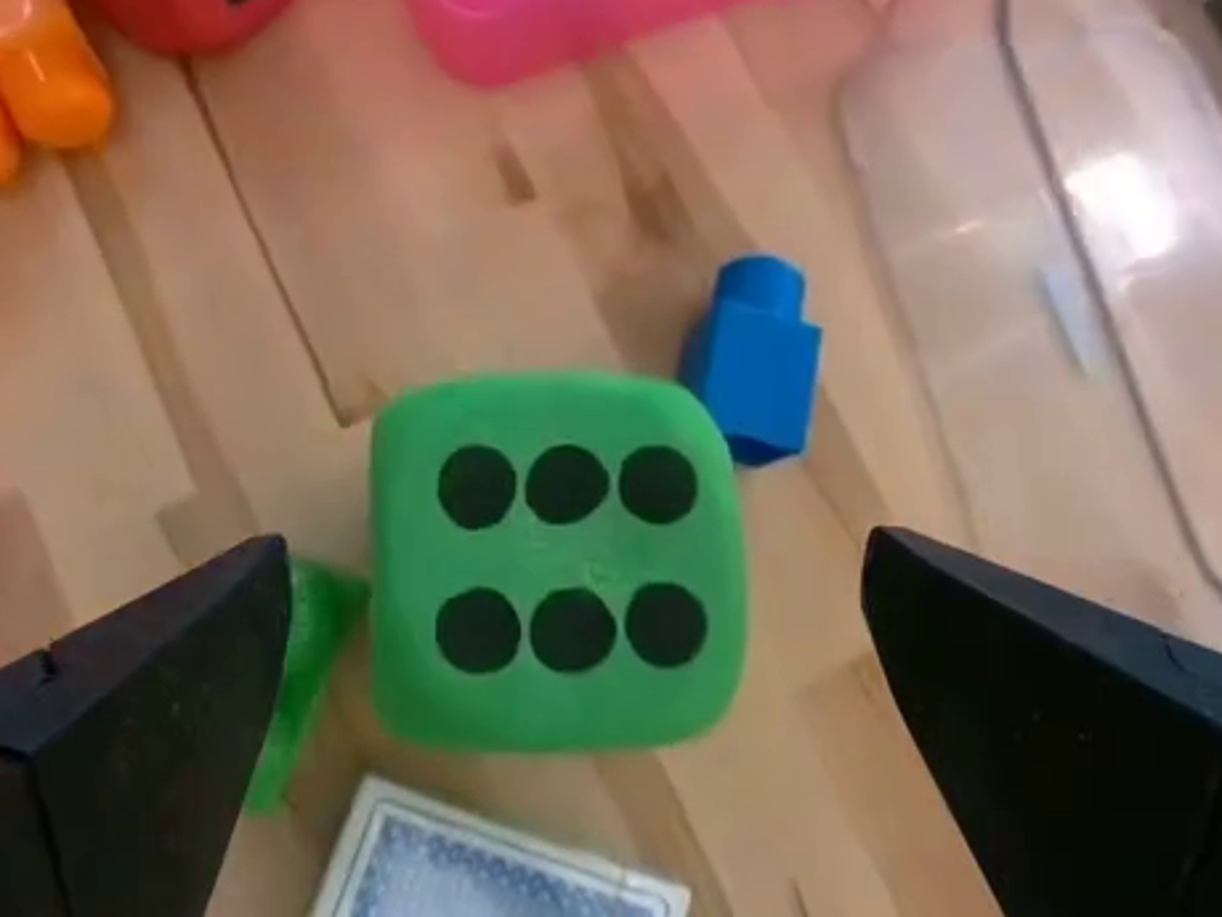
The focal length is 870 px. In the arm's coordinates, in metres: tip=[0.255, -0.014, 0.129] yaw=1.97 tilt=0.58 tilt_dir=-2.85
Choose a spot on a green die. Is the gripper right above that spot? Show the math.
Green die: pixel (561, 599)
Spot straight below the gripper: (548, 600)
Error right in the picture ≈ 0.002 m
Error up in the picture ≈ 0.000 m
Picture right, in the arm's axes = (cos(yaw), sin(yaw)) = (cos(1.97), sin(1.97)) = (-0.389, 0.921)
Picture up, in the arm's axes = (-sin(yaw), cos(yaw)) = (-0.921, -0.389)
Move = error right × picture right + error up × picture up = 0.002 × (-0.389, 0.921) + 0.000 × (-0.921, -0.389) = (-0.001, 0.002) m
Goal = tip + move = (0.255, -0.014) + (-0.001, 0.002) = (0.254, -0.012) m
Length of the move = √((-0.001)² + 0.002²) = 0.002 m
Lined up (within 0.02 m)? 0.002 < 0.02, so yes
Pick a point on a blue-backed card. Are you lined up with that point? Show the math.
Blue-backed card: pixel (508, 862)
Spot straight below the gripper: (548, 600)
Error right in the picture ≈ -0.004 m
Error up in the picture ≈ -0.064 m
Picture right, in the arm's axes = (cos(yaw), sin(yaw)) = (cos(1.97), sin(1.97)) = (-0.389, 0.921)
Picture up, in the arm's axes = (-sin(yaw), cos(yaw)) = (-0.921, -0.389)
Move = error right × picture right + error up × picture up = -0.004 × (-0.389, 0.921) + (-0.064) × (-0.921, -0.389) = (0.061, 0.021) m
Goal = tip + move = (0.255, -0.014) + (0.061, 0.021) = (0.316, 0.007) m
Length of the move = √(0.061² + 0.021²) = 0.065 m
Lined up (within 0.02 m)? 0.065 ≥ 0.02, so no
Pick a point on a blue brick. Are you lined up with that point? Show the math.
Blue brick: pixel (758, 354)
Spot straight below the gripper: (548, 600)
Error right in the picture ≈ 0.064 m
Error up in the picture ≈ 0.069 m
Picture right, in the arm's axes = (cos(yaw), sin(yaw)) = (cos(1.97), sin(1.97)) = (-0.389, 0.921)
Picture up, in the arm's axes = (-sin(yaw), cos(yaw)) = (-0.921, -0.389)
Move = error right × picture right + error up × picture up = 0.064 × (-0.389, 0.921) + 0.069 × (-0.921, -0.389) = (-0.088, 0.032) m
Goal = tip + move = (0.255, -0.014) + (-0.088, 0.032) = (0.167, 0.018) m
Length of the move = √((-0.088)² + 0.032²) = 0.094 m
Lined up (within 0.02 m)? 0.094 ≥ 0.02, so no
